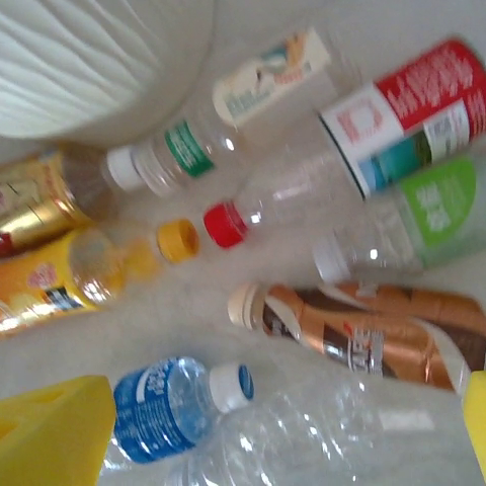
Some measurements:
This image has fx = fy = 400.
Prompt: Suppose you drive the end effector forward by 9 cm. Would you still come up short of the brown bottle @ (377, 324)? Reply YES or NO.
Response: YES

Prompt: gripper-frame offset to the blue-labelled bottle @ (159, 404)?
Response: 8.0 cm to the left / 13.2 cm down / 11.4 cm forward

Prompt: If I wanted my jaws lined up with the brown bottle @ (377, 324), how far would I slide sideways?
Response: 5.4 cm to the right

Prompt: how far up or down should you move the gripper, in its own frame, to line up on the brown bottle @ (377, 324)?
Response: 7.1 cm down

